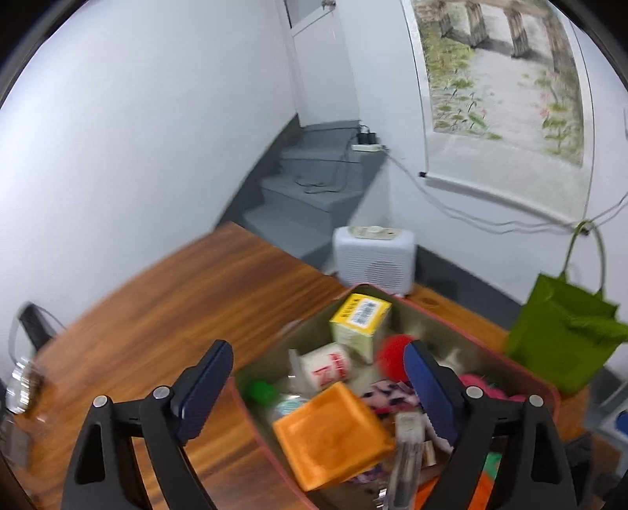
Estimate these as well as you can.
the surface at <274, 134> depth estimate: 1.639 m.
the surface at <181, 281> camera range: 0.464 m.
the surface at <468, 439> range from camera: 0.045 m.
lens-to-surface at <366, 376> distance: 0.235 m.
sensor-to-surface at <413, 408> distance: 0.163 m.
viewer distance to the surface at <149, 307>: 0.412 m.
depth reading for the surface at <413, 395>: 0.176 m.
